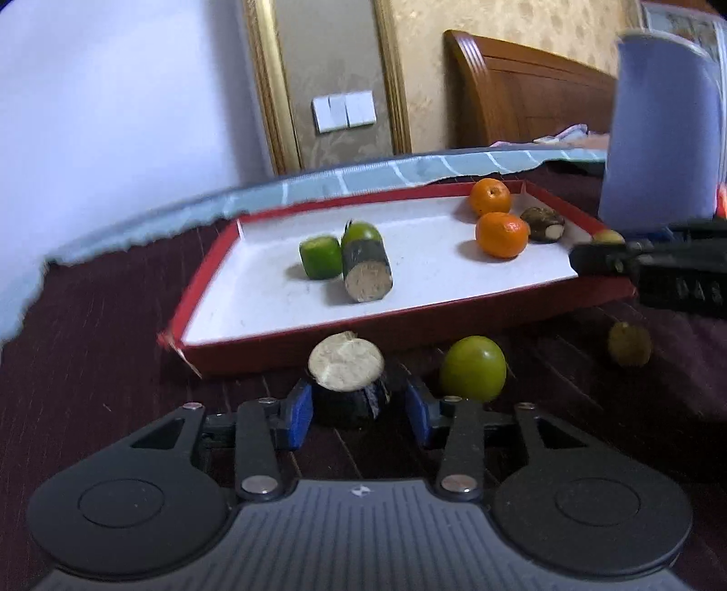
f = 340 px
**Point to a red tray.**
(291, 336)

**Do you see a yellowish fruit anywhere? Return a boolean.**
true

**Find the dark striped cloth and give the pixel.**
(91, 341)

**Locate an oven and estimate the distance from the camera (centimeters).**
no oven in this image

**closest to cam between the spot at (602, 394) and the spot at (179, 226)?**
spot at (602, 394)

**Does the spot at (279, 145) appear closer to the camera than the spot at (267, 180) in this picture? Return a boolean.**
false

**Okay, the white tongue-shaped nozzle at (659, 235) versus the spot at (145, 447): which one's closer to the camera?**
not in view

**Where in the image can you see a green fruit?**
(472, 368)

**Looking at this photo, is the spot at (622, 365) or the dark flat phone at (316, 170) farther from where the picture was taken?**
not in view

